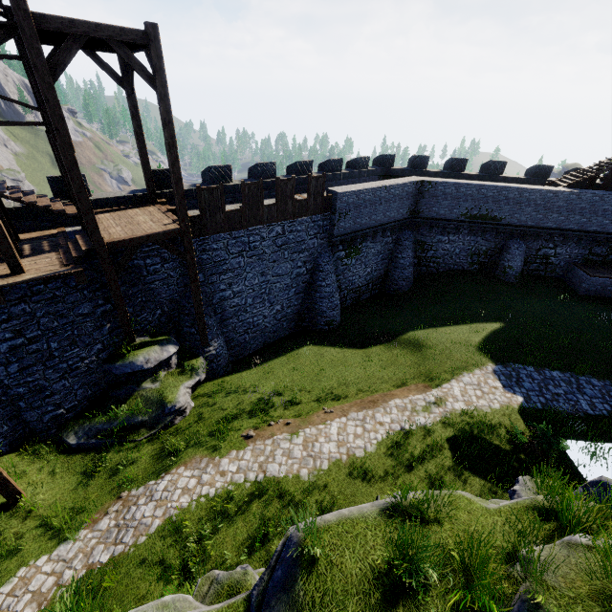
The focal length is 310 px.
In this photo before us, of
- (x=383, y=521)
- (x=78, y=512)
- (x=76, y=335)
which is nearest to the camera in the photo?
(x=383, y=521)

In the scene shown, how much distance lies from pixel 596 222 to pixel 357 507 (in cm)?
2702

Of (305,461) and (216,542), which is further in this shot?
(305,461)

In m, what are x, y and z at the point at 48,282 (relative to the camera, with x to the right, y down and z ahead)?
(-8.69, -0.79, 10.32)

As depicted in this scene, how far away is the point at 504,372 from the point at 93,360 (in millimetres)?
18373

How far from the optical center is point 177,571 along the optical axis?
8.10 meters

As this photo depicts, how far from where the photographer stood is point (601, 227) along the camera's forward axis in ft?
72.0

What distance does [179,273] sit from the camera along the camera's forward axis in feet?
45.7

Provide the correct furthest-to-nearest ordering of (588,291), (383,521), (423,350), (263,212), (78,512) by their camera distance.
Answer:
(588,291)
(423,350)
(263,212)
(78,512)
(383,521)

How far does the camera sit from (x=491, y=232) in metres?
23.4

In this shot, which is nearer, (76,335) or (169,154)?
(169,154)

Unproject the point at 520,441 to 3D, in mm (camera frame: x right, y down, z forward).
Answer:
(8090, 5099, 11531)

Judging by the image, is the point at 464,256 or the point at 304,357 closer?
the point at 304,357

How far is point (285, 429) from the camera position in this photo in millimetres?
12000

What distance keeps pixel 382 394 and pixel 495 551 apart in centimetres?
967

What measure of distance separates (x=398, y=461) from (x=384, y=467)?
58cm

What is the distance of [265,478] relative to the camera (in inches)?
403

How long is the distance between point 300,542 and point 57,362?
10.7m

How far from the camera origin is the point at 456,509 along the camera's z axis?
5.85 m

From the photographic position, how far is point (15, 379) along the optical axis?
33.6 feet

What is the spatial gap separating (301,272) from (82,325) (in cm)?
1140

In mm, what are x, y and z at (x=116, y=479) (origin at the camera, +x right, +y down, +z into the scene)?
(-6693, 6119, 10789)

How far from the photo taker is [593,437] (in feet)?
40.0
